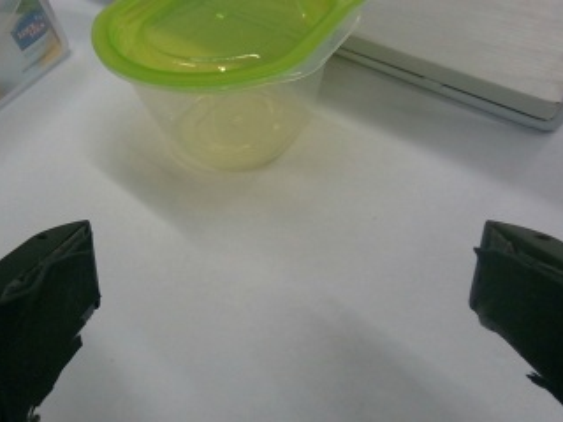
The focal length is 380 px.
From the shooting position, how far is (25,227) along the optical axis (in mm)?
175

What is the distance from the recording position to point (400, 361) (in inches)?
5.24

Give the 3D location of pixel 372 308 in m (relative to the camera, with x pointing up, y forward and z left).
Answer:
(-0.036, 0.144, -0.033)

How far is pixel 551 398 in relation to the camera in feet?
0.41

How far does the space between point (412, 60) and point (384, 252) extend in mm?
111

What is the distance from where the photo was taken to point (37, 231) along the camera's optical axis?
17.3cm

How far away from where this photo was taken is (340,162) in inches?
7.33

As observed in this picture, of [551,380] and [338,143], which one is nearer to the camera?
[551,380]

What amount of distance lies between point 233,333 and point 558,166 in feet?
0.52

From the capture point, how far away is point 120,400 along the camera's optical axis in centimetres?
12.9

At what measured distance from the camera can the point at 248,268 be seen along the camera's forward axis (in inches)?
6.16

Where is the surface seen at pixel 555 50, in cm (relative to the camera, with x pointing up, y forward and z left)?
(8.0, 20.1, -13.5)

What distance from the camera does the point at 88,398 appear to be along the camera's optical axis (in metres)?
0.13

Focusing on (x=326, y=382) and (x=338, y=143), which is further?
(x=338, y=143)

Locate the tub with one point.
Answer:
(229, 71)

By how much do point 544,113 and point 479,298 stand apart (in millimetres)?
138

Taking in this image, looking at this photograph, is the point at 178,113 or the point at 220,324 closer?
the point at 220,324

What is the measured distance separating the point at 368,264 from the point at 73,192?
0.15 meters
